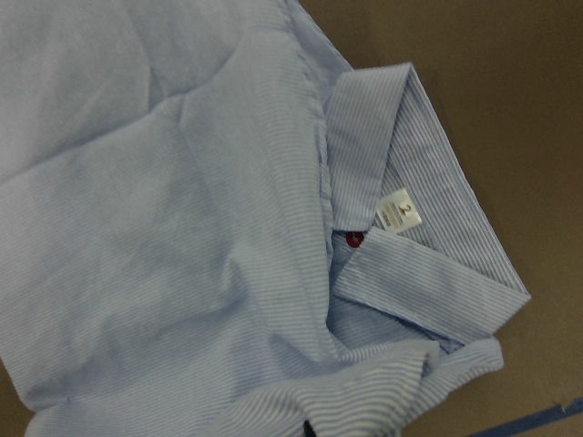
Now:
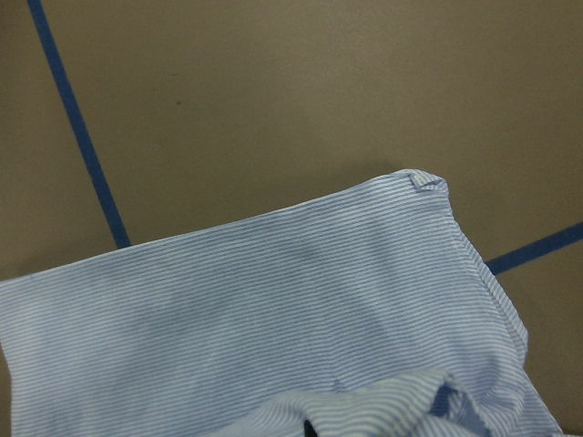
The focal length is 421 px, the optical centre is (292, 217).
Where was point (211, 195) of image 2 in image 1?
out of view
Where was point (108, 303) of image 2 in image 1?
out of view
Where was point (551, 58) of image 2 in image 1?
out of view
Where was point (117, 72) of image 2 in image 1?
out of view
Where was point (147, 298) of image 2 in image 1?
out of view
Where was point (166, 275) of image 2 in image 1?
out of view
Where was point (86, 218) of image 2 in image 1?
out of view
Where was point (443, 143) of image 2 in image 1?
out of view
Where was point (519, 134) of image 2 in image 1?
out of view
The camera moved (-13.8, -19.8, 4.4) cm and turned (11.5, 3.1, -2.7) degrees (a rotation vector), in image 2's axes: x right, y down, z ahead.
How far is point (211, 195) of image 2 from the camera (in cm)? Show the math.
Same point in image 1: out of view, so can't triangulate
Estimated depth ≈ 28.4 cm
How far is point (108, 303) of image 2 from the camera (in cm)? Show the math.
Same point in image 1: out of view, so can't triangulate
Estimated depth ≈ 27.8 cm
